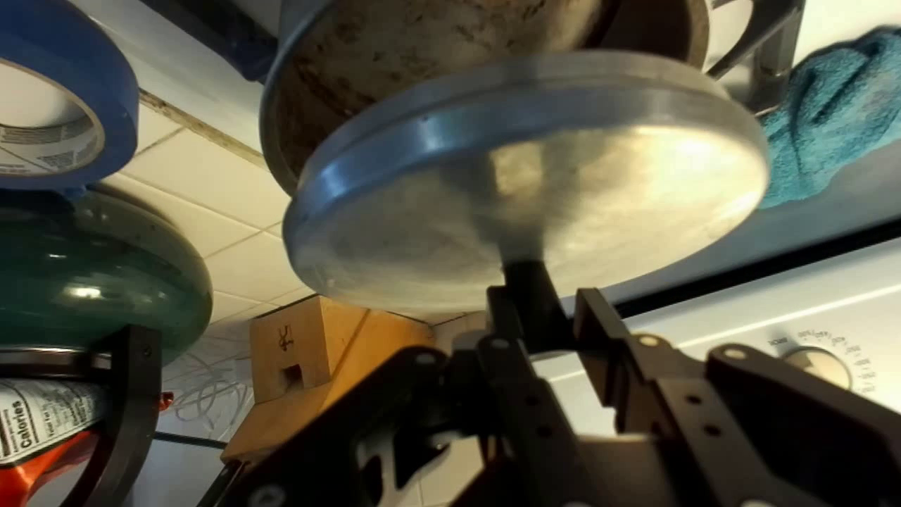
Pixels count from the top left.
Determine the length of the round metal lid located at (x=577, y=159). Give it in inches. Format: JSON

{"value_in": 5.1}

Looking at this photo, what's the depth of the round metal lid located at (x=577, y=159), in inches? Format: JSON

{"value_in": 4.6}

